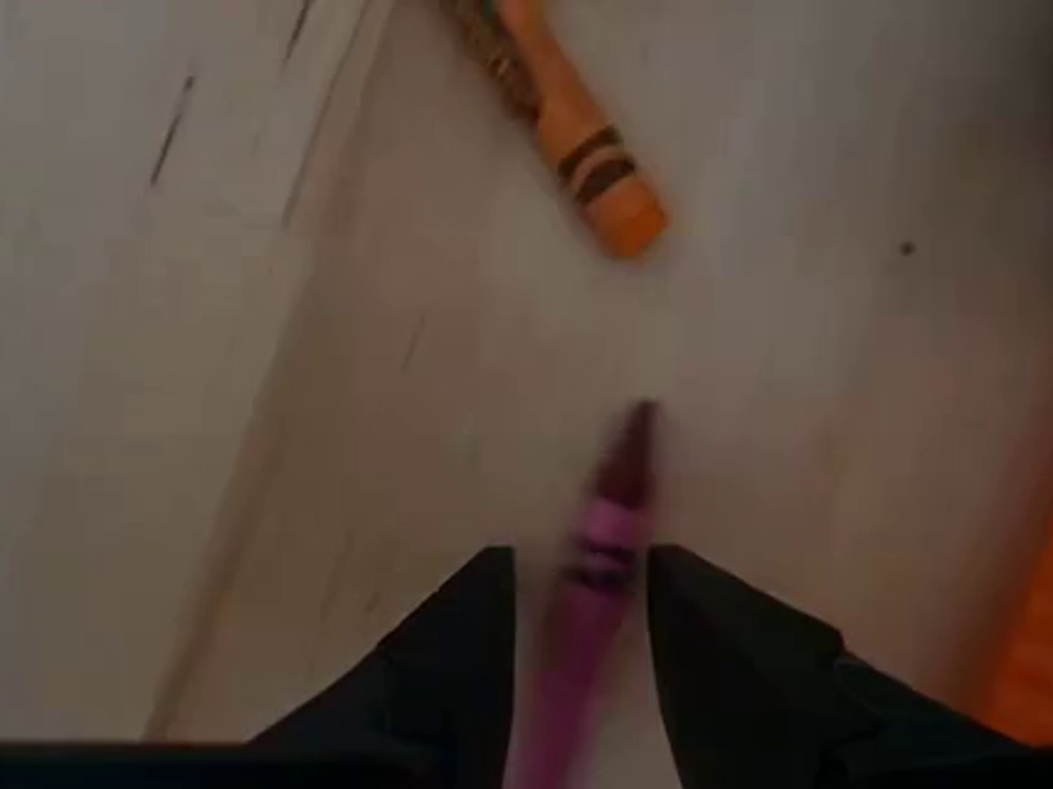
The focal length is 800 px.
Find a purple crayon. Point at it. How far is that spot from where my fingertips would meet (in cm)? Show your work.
Where the fingertips would meet: pixel (597, 591), depth ≈ 11.0 cm
Purple crayon: pixel (598, 536), depth ≈ 11.1 cm
Forward = object depth - fingertip depth = 11.1 - 11.0 = 0.1 cm
Right of the fingertips ≈ 0.0 cm
Down from the fingertips ≈ -0.7 cm
Total distance = sqrt(forward^2 + right^2 + down^2) = sqrt(0.1^2 + 0.0^2 + (-0.7)^2) = 0.7 cm
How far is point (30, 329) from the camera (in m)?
0.099
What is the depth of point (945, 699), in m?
0.121
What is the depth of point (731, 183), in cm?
10.9
